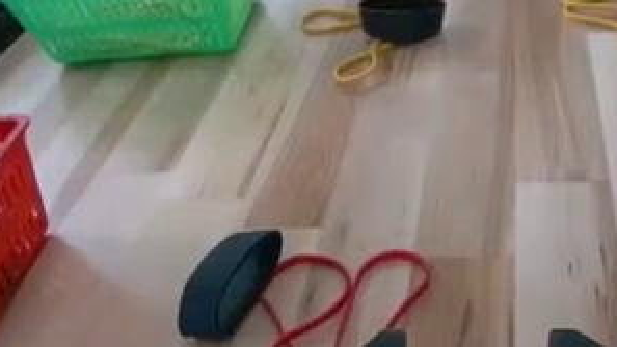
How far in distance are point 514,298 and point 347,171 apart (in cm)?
11.8

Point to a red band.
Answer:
[347, 308]

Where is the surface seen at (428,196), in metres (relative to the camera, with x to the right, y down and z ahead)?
(0.057, 0.011, 0.313)

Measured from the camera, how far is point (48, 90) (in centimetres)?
47.4

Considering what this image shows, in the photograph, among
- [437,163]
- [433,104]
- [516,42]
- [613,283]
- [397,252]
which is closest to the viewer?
[613,283]

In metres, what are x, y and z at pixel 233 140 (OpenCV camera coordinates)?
(-0.039, -0.017, 0.385)

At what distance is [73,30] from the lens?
18.45 inches

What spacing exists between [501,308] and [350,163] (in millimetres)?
123

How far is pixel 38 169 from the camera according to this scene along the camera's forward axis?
0.400 m

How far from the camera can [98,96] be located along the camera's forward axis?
0.454 m

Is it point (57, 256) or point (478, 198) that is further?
point (57, 256)

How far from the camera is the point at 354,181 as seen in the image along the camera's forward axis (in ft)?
1.093

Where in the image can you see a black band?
(231, 283)

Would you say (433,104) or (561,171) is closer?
(561,171)

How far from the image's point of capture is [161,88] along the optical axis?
0.447m

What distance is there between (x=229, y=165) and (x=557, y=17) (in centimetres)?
23.0

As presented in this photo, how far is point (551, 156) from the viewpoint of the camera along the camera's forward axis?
12.49 inches

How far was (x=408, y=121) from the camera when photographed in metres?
0.365

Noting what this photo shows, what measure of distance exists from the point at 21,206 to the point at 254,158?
4.32 inches
